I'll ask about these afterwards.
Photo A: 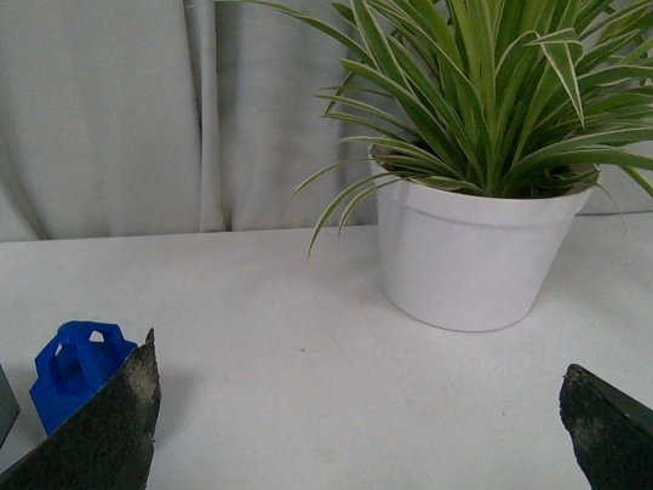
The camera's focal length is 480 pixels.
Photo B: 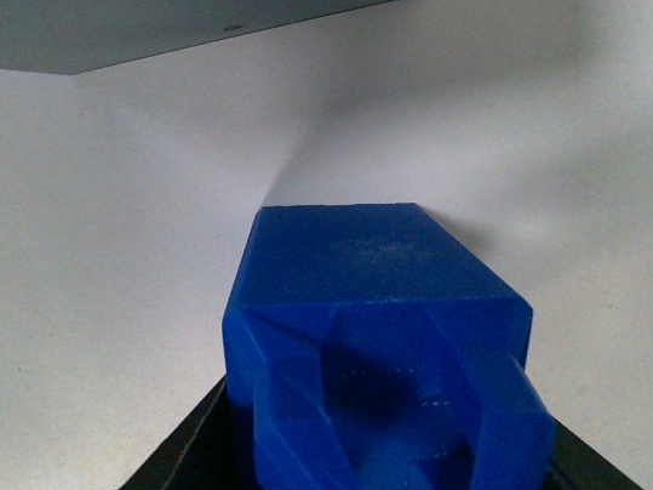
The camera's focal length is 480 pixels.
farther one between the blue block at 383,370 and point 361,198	point 361,198
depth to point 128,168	12.9 cm
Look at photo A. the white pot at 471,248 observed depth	36.2 cm
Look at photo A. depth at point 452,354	39.1 cm
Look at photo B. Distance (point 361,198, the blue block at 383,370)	7.1 cm
